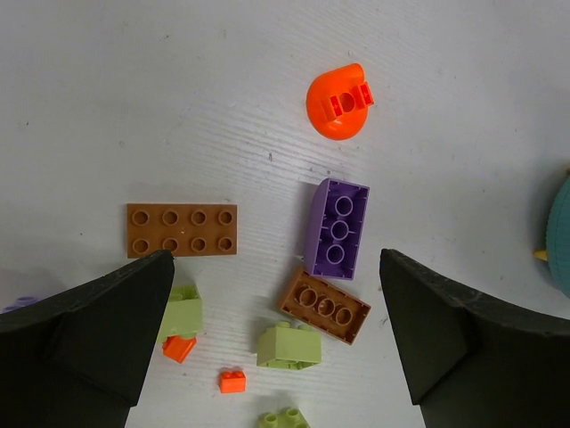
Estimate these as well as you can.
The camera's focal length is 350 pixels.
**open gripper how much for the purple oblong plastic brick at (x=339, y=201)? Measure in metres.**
0.036 metres or so.

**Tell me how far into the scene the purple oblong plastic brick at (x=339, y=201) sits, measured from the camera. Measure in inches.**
The purple oblong plastic brick at (x=339, y=201) sits about 9.2 inches away.

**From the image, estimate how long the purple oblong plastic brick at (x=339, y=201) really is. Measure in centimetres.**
Estimated 6.3 centimetres.

